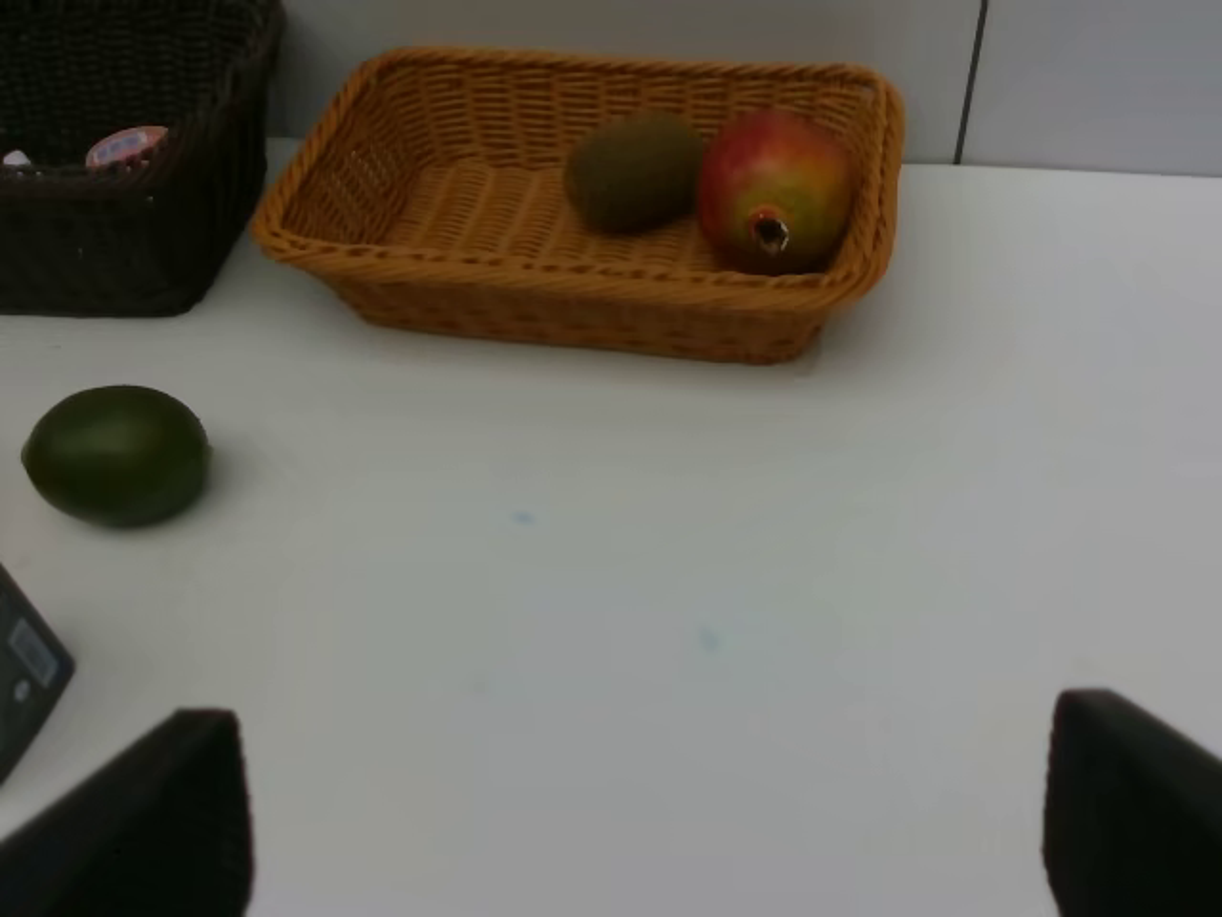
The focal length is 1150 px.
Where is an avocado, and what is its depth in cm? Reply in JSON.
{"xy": [115, 457], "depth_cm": 48.4}
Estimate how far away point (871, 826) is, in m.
0.393
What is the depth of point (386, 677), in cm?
45.1
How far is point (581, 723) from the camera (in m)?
0.429
